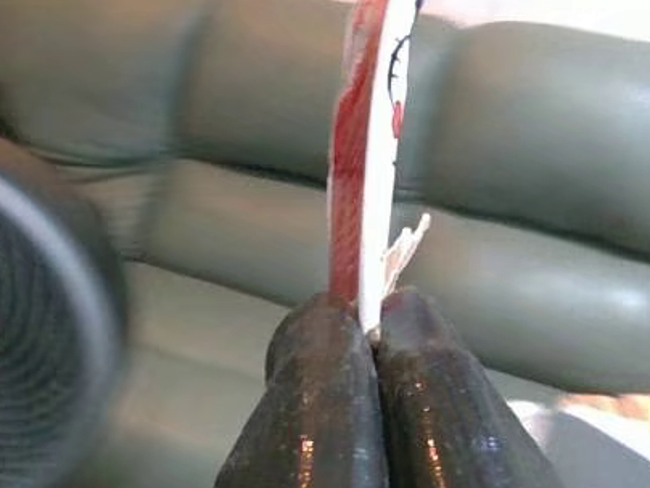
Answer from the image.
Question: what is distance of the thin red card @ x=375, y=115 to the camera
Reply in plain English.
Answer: I'd estimate 8.2 cm.

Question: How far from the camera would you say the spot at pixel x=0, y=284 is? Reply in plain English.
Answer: The spot at pixel x=0, y=284 sits about 39.3 cm away.

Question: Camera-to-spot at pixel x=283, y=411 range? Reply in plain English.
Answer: Close to 6.4 cm.

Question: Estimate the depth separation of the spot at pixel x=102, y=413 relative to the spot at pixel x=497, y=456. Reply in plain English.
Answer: 38.6 cm behind.

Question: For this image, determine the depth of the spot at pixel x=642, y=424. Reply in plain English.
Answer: That's 86.6 cm.

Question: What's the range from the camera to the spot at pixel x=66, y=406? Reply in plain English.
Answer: It's about 41.7 cm away.

